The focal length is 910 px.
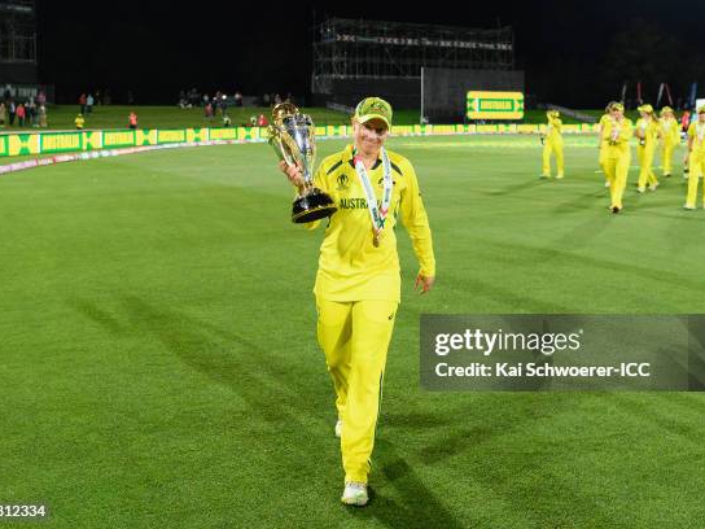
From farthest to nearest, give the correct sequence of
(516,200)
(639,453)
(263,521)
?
1. (516,200)
2. (639,453)
3. (263,521)

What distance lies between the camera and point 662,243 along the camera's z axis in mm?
13723

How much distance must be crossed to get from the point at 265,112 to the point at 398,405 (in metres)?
68.0

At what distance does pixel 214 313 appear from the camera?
9064mm

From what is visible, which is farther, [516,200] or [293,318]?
[516,200]

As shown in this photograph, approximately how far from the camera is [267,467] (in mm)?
5174

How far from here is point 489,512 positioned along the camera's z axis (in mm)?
4601

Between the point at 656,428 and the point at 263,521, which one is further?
the point at 656,428

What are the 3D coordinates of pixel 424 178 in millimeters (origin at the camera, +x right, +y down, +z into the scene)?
(2088, -2503, 26415)

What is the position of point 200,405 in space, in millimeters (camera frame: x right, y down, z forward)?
(-1055, 974, 6296)

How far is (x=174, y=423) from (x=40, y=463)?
958 mm

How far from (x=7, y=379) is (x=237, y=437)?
222 cm

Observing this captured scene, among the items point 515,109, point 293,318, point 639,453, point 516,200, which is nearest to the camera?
point 639,453

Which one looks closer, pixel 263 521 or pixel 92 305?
pixel 263 521

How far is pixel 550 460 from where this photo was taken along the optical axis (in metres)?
5.33

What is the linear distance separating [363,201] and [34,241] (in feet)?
33.8

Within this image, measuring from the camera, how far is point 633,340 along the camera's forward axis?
26.0 ft

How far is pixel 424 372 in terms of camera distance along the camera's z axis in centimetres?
713

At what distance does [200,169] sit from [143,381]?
77.5 feet

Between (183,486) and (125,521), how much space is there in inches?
19.1

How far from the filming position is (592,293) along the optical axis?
9.91 m

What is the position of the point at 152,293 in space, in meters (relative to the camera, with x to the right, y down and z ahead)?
(-2.21, 0.32, 10.05)

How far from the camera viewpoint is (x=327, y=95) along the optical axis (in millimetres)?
78929
